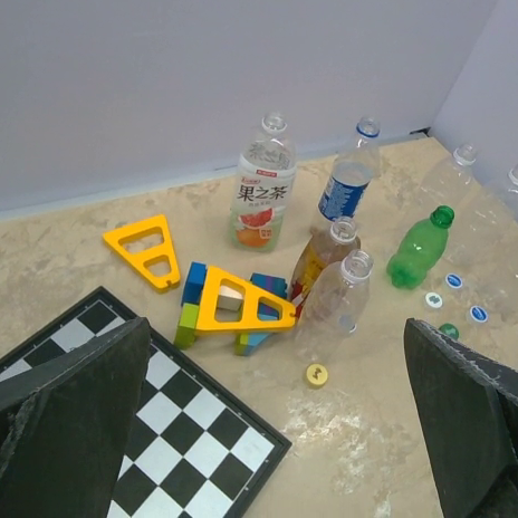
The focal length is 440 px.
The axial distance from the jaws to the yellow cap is 182 mm.
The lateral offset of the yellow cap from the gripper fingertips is 32 mm to the right.
